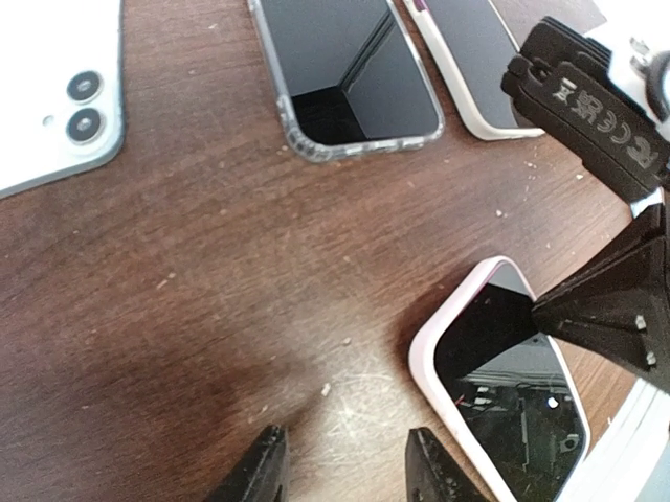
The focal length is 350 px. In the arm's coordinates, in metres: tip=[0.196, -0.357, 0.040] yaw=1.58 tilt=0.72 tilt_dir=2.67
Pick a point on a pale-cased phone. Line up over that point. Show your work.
Pale-cased phone: at (472, 63)
Where the gripper would land: (316, 420)
Error right in the image ~ 0.080 m
Error up in the image ~ 0.175 m
Image right, in the arm's axes = (cos(yaw), sin(yaw)) = (cos(1.58), sin(1.58)) = (-0.009, 1.000)
Image up, in the arm's axes = (-sin(yaw), cos(yaw)) = (-1.000, -0.009)
Move = error right * image right + error up * image up = 0.080 * (-0.009, 1.000) + 0.175 * (-1.000, -0.009) = (-0.176, 0.078) m
Target = tip + move = (0.196, -0.357) + (-0.176, 0.078) = (0.020, -0.279) m
Length of the move = sqrt((-0.176)**2 + 0.078**2) = 0.193 m
Lined up already (within 0.02 m)? 0.193 >= 0.02, so no
